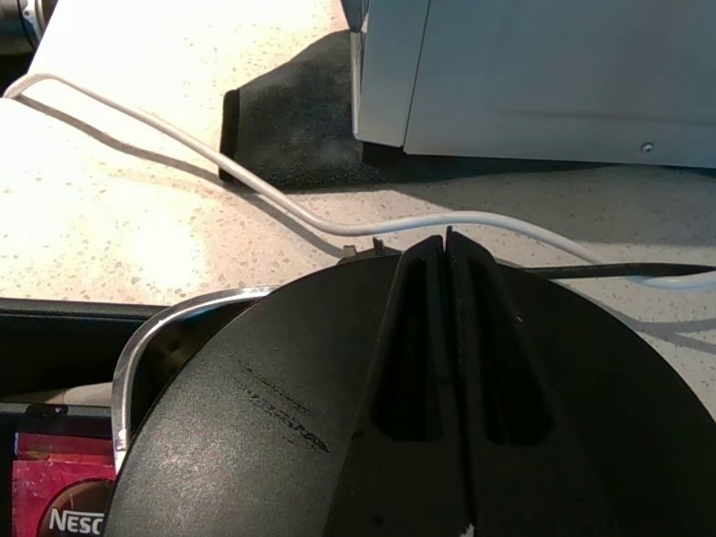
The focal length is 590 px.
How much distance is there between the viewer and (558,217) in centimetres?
37.3

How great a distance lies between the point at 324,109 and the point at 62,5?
23.5cm

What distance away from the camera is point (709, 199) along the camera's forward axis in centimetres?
38.6

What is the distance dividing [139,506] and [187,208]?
0.958 ft

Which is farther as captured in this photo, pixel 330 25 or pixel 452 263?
pixel 330 25

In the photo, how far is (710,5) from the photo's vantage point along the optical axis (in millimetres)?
270

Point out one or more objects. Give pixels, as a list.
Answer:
- white cable (320, 223)

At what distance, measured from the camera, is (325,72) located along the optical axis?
383 mm

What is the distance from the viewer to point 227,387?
0.345ft

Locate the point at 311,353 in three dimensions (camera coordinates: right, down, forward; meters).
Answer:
(-0.008, 0.016, 0.110)

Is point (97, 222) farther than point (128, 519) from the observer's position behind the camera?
Yes

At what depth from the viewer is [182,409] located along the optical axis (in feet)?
0.34

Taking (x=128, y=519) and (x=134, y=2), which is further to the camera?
(x=134, y=2)

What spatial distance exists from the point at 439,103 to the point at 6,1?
1027 mm

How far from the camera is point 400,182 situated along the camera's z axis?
1.260 feet

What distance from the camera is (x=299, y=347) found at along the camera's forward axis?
111 mm

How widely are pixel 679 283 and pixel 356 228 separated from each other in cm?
17.8

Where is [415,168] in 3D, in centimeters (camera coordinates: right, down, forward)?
(3.7, -6.5, 38.1)
